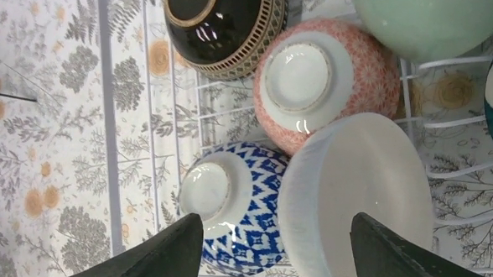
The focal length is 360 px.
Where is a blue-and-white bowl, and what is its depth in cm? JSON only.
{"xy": [234, 179], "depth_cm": 26.7}
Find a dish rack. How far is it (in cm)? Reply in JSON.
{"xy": [414, 124], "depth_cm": 29.1}
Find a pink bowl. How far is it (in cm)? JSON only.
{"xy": [328, 78], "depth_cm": 23.2}
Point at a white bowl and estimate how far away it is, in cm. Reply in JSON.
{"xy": [355, 172], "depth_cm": 20.0}
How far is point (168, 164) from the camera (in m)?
0.398
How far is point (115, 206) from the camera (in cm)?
43.4
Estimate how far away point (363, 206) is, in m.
0.202
